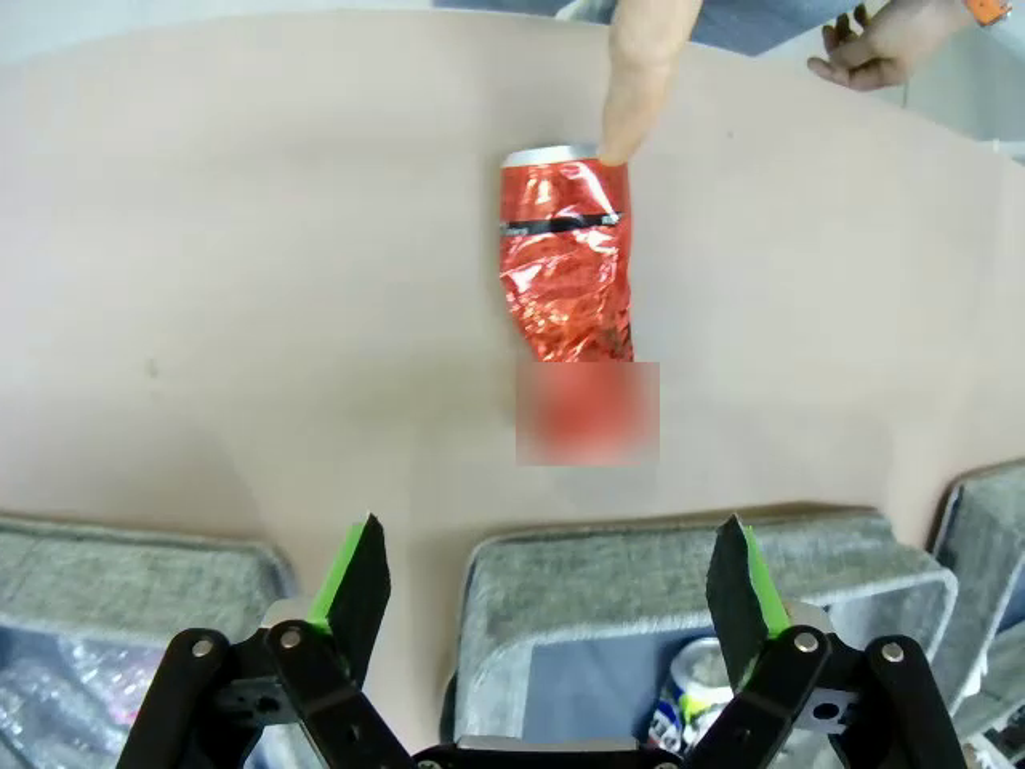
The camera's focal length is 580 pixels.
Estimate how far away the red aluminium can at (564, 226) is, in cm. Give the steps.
True span ≈ 8.4 cm
Endpoints: (563, 146), (567, 361)
Span in pixels = √((567 - 563)² + (361 - 146)²) = 215 px
Depth = focal length × true span / span in pixels = 580 × 8.4 / 215 = 22.7 cm
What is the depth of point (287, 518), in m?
0.271
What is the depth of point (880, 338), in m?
0.301
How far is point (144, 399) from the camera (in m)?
0.246
